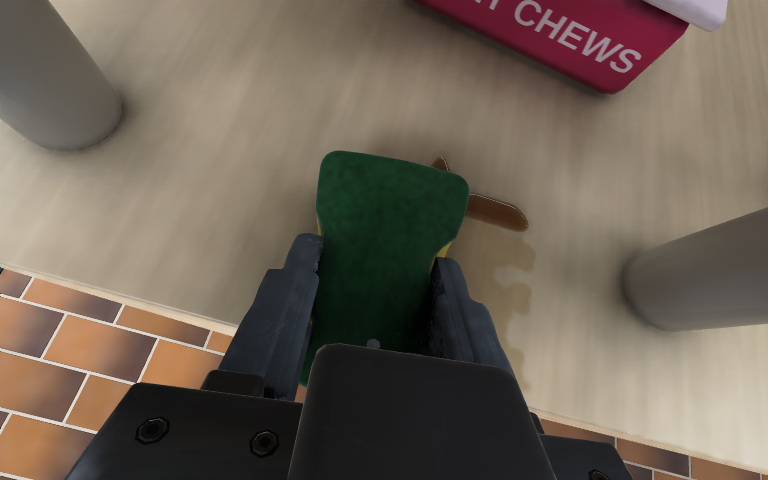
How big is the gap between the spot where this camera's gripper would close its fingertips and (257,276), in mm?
53

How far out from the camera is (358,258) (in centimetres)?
14.2

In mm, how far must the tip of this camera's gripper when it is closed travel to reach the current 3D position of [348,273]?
20

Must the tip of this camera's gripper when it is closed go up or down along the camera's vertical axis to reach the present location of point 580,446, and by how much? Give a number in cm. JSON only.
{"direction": "down", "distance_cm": 2.7}

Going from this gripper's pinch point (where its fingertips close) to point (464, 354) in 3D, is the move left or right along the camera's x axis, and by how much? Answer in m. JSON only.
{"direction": "right", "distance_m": 0.027}

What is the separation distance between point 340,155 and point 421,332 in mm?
80

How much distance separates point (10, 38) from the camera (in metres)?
0.12

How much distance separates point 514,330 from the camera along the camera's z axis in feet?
0.58

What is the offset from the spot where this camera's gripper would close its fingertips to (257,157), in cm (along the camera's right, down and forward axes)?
(-5.9, -5.6, 2.6)

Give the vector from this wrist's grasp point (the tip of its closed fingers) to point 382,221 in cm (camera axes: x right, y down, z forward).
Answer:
(0.4, -2.2, -0.9)

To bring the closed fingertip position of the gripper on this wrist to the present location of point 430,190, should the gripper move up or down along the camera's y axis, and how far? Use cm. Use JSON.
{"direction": "up", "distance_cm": 3.5}

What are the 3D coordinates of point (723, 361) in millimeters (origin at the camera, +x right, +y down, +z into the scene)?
(175, 63, 189)

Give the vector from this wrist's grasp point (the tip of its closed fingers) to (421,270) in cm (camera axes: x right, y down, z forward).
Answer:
(1.9, -0.2, -1.2)

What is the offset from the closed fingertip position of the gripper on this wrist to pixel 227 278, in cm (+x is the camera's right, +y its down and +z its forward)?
(-6.5, 0.3, 0.5)

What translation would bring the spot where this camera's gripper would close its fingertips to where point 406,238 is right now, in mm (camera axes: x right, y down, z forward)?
(13, -15, -10)

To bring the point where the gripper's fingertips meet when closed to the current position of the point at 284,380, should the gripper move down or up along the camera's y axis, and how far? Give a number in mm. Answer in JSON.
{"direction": "down", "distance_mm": 18}

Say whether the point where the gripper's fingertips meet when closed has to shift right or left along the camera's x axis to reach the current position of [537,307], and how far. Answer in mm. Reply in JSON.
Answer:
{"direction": "right", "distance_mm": 81}

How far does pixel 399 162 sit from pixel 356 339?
2.98 inches

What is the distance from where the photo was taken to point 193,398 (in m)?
0.07

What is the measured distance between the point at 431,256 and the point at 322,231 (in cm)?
4.5
